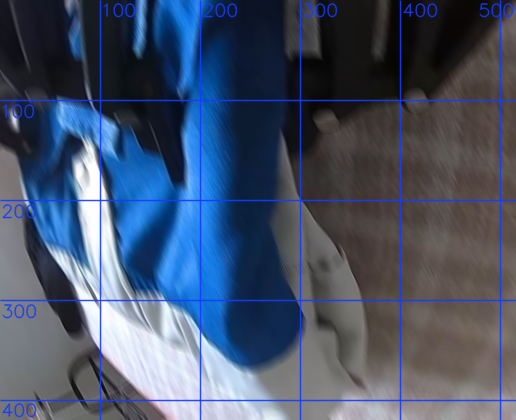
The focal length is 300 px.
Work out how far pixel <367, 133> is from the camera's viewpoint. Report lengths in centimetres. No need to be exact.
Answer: 13
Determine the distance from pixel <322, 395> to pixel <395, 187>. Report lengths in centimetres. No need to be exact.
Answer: 10
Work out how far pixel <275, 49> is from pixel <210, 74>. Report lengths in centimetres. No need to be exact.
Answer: 2
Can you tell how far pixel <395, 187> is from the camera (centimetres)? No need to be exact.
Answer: 13
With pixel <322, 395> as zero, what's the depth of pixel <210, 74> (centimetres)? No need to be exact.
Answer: -5
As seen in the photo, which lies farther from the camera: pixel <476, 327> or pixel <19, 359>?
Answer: pixel <19, 359>
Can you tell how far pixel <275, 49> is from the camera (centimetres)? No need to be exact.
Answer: 7
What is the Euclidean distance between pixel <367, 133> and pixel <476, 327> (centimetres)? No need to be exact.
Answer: 11
